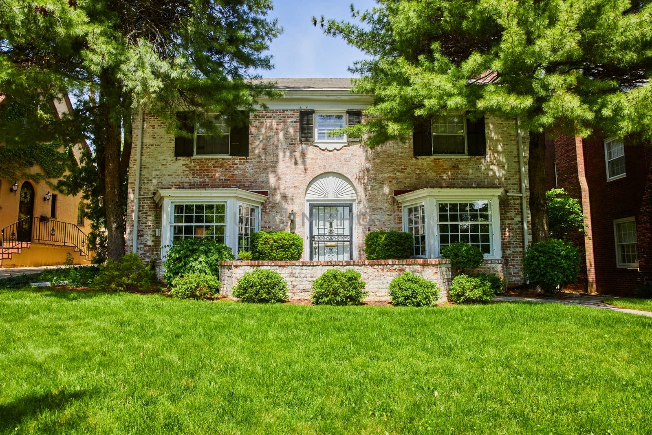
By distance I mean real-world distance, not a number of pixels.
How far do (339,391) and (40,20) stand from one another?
8.73m

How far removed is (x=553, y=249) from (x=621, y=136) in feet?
10.5

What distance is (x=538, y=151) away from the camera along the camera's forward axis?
1153cm

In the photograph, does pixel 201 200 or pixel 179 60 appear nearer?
pixel 179 60

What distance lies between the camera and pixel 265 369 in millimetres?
4281

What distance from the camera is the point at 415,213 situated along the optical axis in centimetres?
1227

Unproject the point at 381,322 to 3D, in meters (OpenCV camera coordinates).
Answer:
(0.85, 1.62, 6.50)

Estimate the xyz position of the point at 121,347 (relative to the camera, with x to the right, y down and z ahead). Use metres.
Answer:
(-2.36, 1.50, 4.84)

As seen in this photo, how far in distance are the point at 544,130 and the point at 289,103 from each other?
23.3 ft

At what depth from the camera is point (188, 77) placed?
30.4 ft

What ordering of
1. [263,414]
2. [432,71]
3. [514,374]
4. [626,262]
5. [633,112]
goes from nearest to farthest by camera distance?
[263,414] → [514,374] → [633,112] → [432,71] → [626,262]

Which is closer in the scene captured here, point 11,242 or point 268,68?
point 268,68

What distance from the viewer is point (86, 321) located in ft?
19.7

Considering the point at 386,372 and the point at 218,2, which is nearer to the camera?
the point at 386,372

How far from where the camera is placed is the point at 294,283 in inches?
377

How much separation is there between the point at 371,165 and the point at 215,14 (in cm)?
591

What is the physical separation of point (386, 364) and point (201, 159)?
32.6 ft

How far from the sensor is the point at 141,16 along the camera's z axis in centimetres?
1081

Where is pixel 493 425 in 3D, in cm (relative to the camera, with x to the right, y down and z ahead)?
(126, 156, 315)

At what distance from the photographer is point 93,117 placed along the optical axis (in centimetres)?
1229

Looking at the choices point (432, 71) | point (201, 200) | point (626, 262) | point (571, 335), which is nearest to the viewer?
point (571, 335)

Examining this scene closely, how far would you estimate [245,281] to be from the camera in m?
8.94

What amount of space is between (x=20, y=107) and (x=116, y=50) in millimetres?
8716
